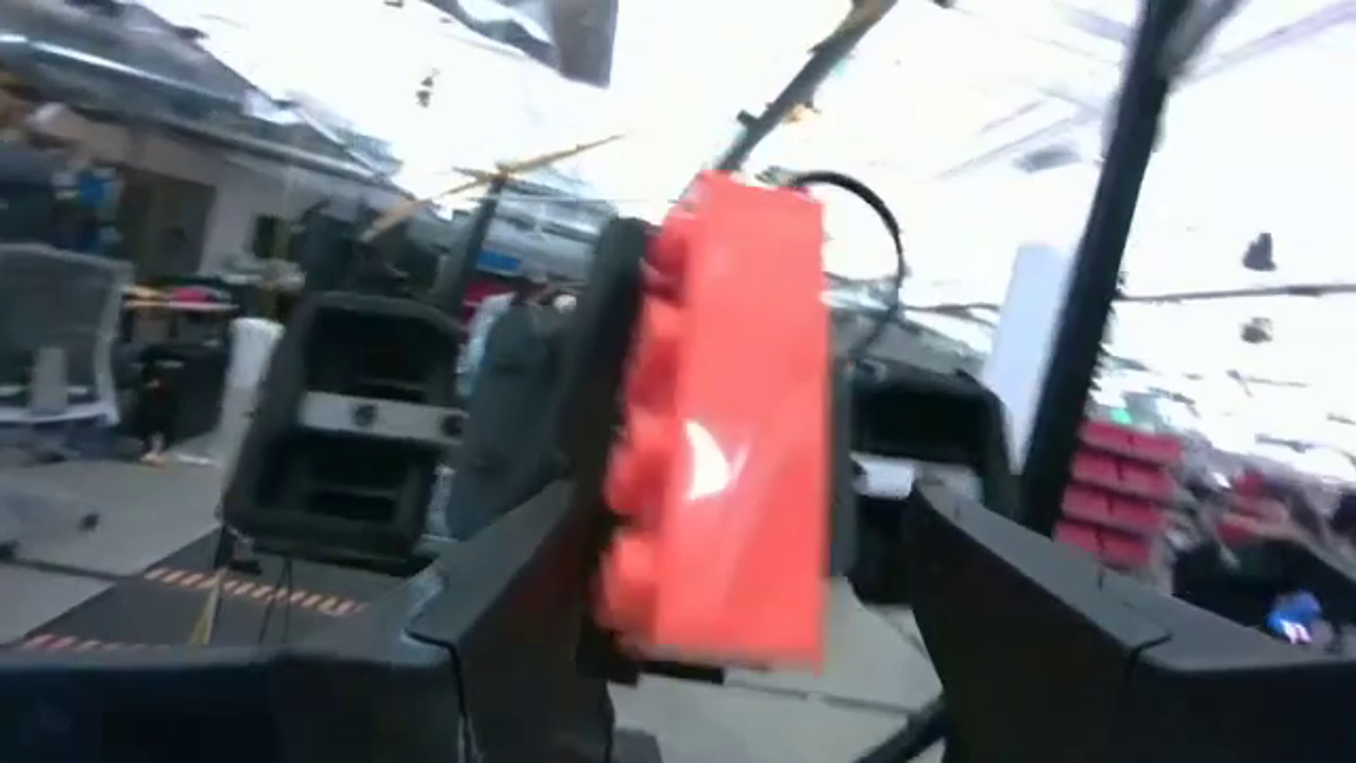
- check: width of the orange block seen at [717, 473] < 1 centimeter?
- no
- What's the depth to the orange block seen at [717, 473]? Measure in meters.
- 0.090 meters
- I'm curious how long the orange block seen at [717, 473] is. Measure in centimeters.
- 6.8 centimeters
